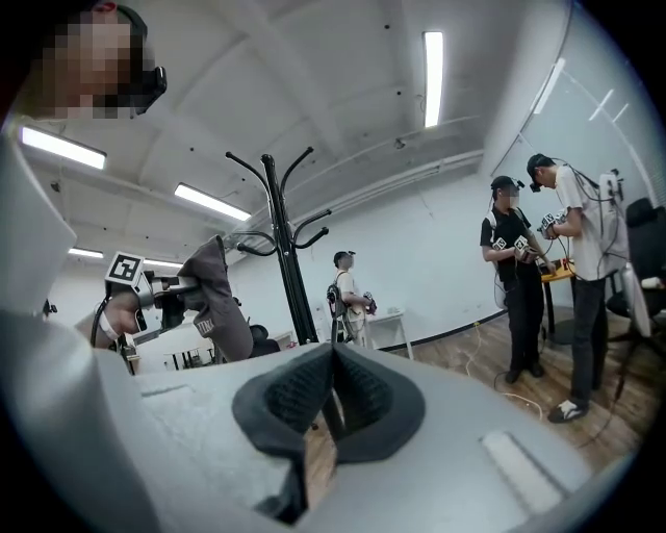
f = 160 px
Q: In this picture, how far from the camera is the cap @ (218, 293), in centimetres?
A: 29.6 cm
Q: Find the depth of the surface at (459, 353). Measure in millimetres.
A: 1604 mm
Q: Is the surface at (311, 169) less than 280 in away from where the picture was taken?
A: yes
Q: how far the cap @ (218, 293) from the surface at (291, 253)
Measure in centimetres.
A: 22.8 cm
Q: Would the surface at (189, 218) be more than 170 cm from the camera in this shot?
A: yes
